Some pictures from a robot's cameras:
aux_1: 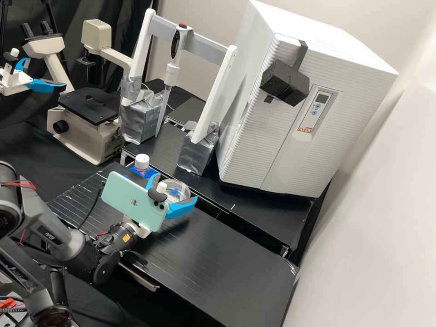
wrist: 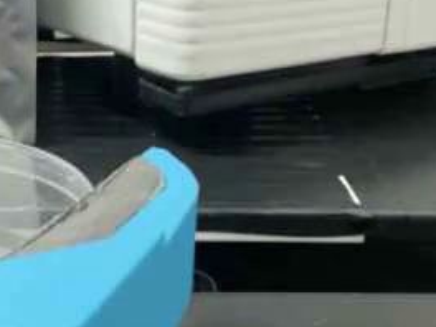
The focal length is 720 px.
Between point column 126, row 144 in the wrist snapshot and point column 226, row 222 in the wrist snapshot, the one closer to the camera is point column 226, row 222 in the wrist snapshot.
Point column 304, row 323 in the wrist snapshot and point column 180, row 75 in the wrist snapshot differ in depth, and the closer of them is point column 304, row 323 in the wrist snapshot.
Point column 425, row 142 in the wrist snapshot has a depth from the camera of 14.4 inches.
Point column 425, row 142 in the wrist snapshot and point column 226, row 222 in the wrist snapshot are 5.0 inches apart.
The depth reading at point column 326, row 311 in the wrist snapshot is 8.6 inches.
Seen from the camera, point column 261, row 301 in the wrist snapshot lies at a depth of 8.7 inches.
